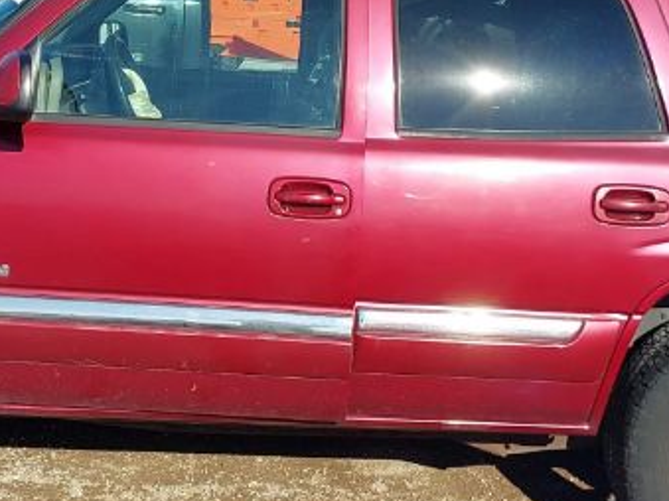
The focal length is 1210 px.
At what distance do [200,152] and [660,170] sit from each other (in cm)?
130

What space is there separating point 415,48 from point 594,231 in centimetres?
73

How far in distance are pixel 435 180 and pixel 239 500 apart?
1.32 meters

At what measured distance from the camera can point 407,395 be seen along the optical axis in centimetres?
360

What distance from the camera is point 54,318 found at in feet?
11.4

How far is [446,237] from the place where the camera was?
134 inches

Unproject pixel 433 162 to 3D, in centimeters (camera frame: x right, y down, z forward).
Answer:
(28, -25, 339)

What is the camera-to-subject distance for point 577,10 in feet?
11.6

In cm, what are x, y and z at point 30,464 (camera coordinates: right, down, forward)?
(-103, 72, 418)

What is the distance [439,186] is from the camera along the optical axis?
3383 mm

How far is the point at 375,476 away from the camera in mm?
4261

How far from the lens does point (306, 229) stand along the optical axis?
3390mm

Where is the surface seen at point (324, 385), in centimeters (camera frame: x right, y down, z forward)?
(-3, 39, 357)

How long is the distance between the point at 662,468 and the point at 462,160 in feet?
3.55

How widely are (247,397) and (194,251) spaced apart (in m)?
0.49

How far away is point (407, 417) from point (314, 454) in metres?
0.83

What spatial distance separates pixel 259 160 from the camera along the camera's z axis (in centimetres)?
338

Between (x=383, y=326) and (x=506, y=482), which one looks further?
(x=506, y=482)

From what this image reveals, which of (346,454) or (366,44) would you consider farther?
(346,454)

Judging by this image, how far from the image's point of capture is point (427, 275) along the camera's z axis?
343cm
